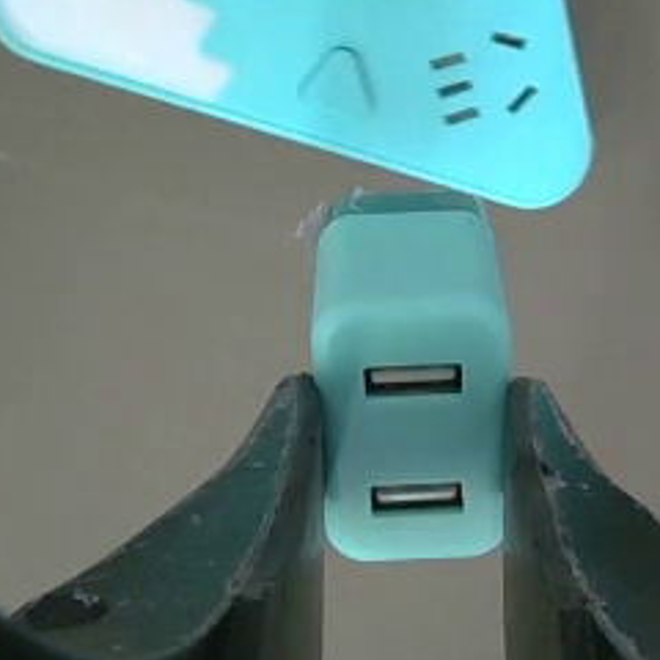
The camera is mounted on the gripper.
Input: Starting a slow downward pan at the top of the picture, which would a viewer see before the other: the teal plug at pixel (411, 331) or the teal triangular power strip?
Output: The teal triangular power strip.
Input: Suppose the teal triangular power strip and the teal plug were aligned directly in front of the lens, one behind the other. Which would be hidden, the teal plug or the teal triangular power strip?
Output: The teal triangular power strip.
Input: First claim: the teal triangular power strip is nearer the camera than the teal plug. Second claim: the teal plug is nearer the camera than the teal triangular power strip. Which is false, the second claim or the first claim?
Output: The first claim.
